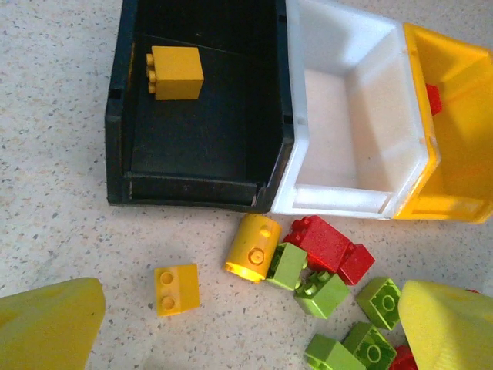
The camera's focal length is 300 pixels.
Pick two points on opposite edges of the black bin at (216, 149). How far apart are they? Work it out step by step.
Actual size ~ 12.0 cm
Opposite edges: (107, 105), (291, 105)
Apparent size = 291 - 107 = 184 px
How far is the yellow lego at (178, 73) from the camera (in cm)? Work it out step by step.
Actual size ~ 4.4 cm
Opposite edges: (146, 73), (202, 73)
Apparent size = 202 - 146 = 56 px
Distance from the camera = focal length * actual size / apparent size = 300 * 4.4 / 56 = 23.6 cm
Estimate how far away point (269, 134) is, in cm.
22.8
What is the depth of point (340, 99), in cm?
33.3
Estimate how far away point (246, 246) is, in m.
0.229
